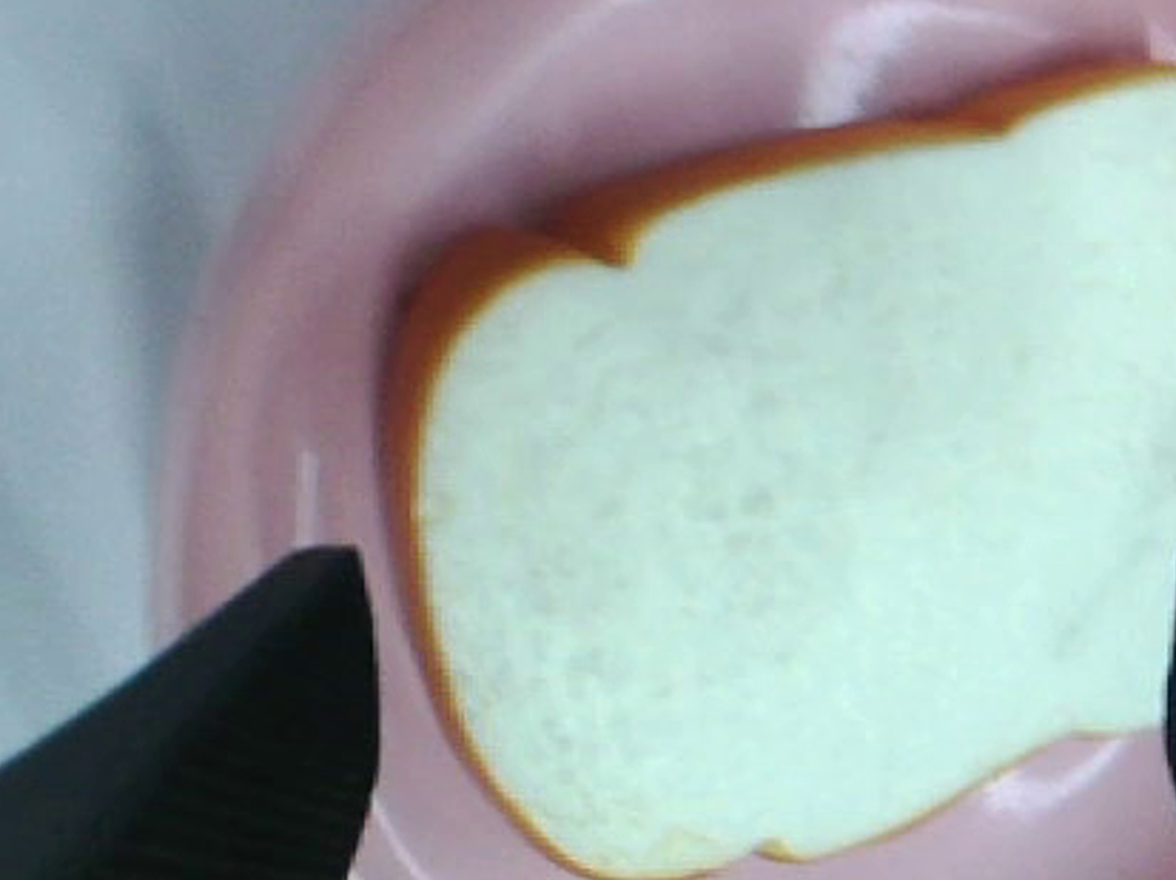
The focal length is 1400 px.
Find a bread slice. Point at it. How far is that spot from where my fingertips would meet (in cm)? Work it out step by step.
Where the fingertips would meet: at (768, 640), depth ≈ 12.1 cm
Bread slice: at (810, 462), depth ≈ 19.6 cm
Ahead = object depth - fingertip depth = 19.6 - 12.1 = 7.5 cm
Right of the fingertips ≈ 0.6 cm
Down from the fingertips ≈ -0.5 cm
Distance = √(ahead² + right² + down²) = √(7.5² + 0.6² + (-0.5)²) = 7.5 cm
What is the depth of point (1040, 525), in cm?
21.3
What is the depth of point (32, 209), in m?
0.177
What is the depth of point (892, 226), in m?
0.197
